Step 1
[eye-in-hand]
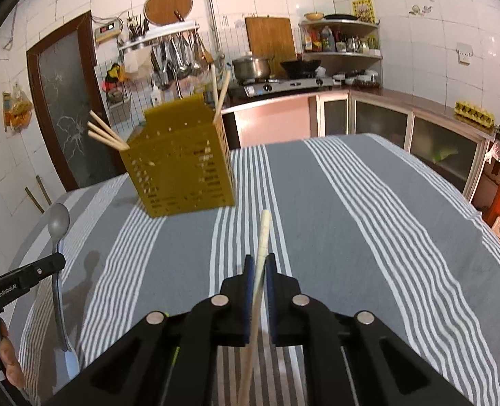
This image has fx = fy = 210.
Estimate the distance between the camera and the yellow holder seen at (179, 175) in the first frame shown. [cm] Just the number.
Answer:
28.6
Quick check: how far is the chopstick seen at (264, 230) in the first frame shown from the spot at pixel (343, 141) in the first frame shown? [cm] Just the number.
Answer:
39.5
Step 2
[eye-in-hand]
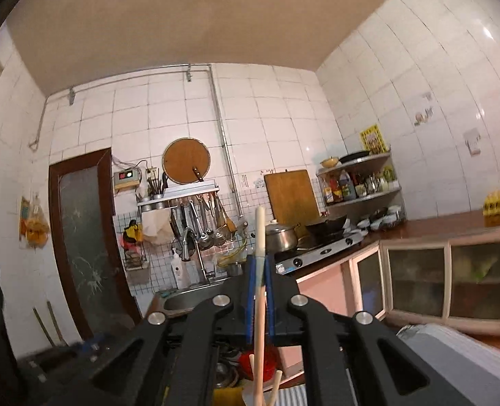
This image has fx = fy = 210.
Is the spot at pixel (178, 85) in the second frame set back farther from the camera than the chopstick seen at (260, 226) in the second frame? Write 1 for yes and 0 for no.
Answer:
1
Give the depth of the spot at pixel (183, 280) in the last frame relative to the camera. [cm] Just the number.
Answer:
131.8
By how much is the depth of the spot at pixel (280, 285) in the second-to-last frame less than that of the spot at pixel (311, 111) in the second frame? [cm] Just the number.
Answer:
195.9
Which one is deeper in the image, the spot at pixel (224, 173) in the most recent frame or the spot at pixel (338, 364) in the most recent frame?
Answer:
spot at pixel (224, 173) in the most recent frame
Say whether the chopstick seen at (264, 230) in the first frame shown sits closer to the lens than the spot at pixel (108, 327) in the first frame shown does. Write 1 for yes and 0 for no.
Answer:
1
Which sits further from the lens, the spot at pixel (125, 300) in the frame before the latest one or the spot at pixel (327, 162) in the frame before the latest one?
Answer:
spot at pixel (327, 162) in the frame before the latest one
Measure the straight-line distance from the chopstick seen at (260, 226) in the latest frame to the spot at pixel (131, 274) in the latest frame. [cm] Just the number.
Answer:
150.5
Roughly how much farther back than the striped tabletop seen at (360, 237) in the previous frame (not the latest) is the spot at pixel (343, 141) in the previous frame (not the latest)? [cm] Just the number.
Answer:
21.6
